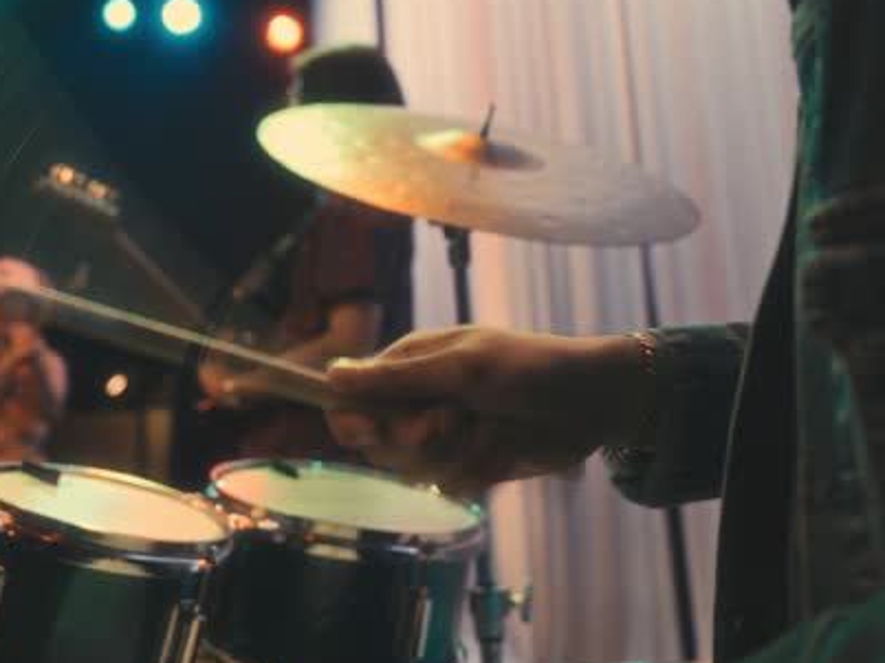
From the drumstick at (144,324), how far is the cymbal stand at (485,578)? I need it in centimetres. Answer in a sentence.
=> The real-world distance between the drumstick at (144,324) and the cymbal stand at (485,578) is approximately 66.7 cm.
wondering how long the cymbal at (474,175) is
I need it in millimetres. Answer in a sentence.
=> The physical length of the cymbal at (474,175) comes to roughly 393 mm.
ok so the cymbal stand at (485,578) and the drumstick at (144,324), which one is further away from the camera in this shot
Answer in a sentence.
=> Of the cymbal stand at (485,578) and the drumstick at (144,324), the more remote from the camera is the cymbal stand.
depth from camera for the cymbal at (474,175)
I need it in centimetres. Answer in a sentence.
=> The camera is separated from the cymbal at (474,175) by 114.9 cm.
